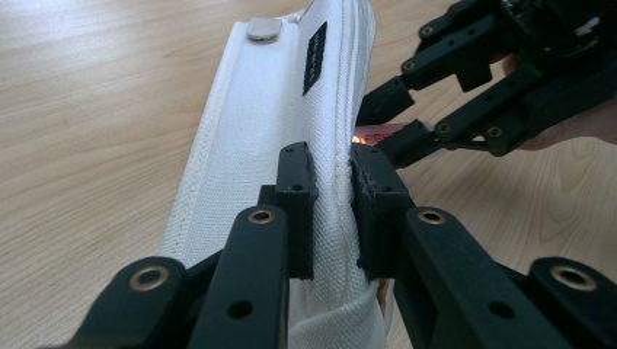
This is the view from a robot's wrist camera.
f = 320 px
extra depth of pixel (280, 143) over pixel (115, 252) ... 4.0 cm
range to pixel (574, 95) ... 12.9 cm
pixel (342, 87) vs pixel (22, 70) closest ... pixel (342, 87)
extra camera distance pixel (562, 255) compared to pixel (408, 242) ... 14.9 cm
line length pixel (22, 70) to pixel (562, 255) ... 38.4 cm
